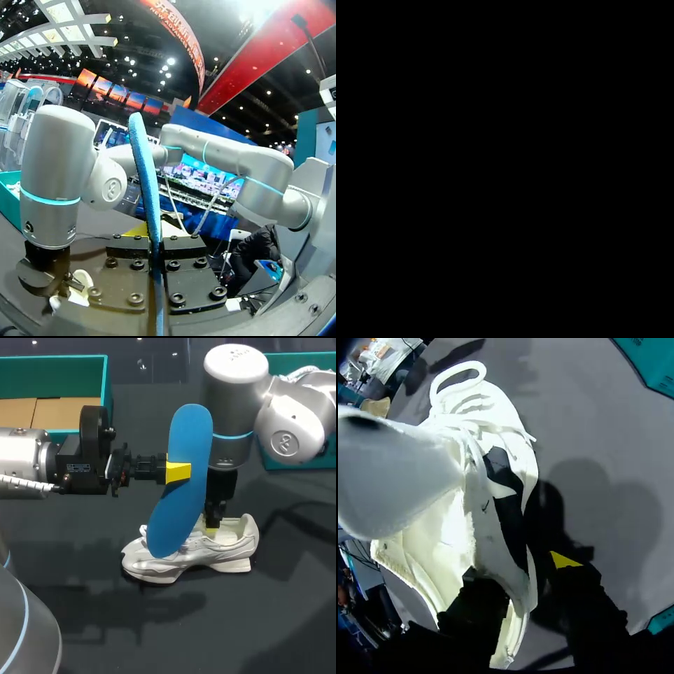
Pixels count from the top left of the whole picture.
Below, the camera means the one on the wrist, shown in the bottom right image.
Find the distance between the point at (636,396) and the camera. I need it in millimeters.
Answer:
109 mm.
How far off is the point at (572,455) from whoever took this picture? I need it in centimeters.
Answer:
14.4 cm.
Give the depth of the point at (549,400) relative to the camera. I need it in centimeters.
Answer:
14.9 cm.
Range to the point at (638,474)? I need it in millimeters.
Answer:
120 mm.
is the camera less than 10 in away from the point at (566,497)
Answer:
Yes.
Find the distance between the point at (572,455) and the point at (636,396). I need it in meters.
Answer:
0.168 m.
